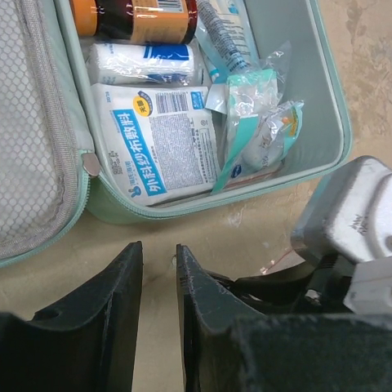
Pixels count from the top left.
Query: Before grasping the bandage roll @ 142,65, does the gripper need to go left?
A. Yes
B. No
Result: A
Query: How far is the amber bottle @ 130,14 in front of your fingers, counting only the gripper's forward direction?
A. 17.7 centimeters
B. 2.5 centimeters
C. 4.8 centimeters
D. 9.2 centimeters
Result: A
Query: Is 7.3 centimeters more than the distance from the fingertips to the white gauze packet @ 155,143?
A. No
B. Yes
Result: A
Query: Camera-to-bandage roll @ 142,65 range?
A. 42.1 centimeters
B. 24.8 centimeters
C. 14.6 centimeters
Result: B
